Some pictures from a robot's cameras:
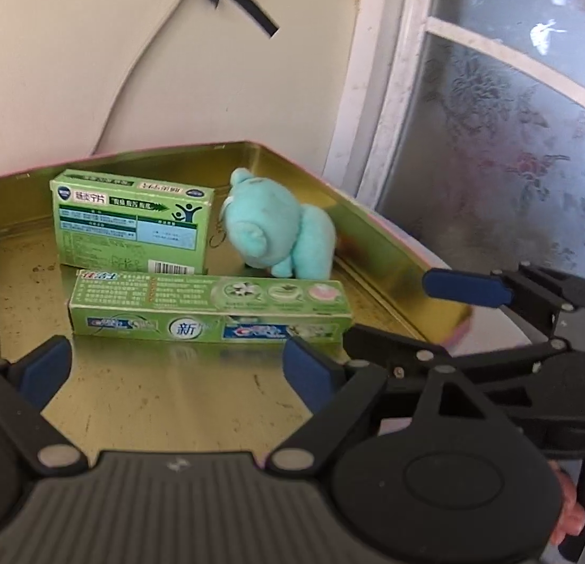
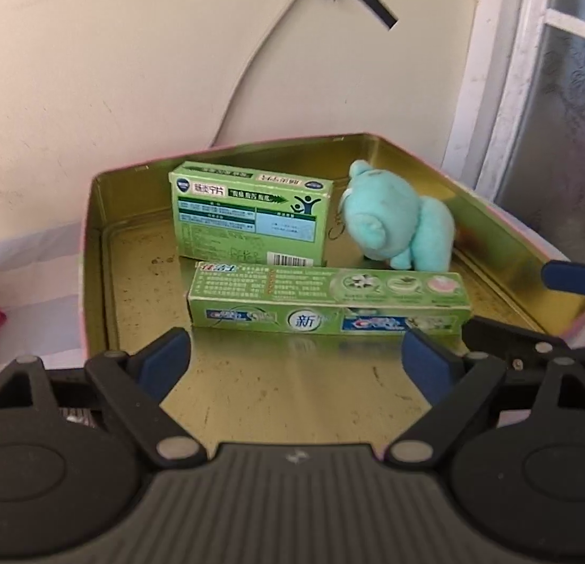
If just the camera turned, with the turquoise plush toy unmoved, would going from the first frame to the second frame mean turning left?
yes
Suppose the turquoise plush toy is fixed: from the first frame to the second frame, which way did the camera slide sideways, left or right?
left
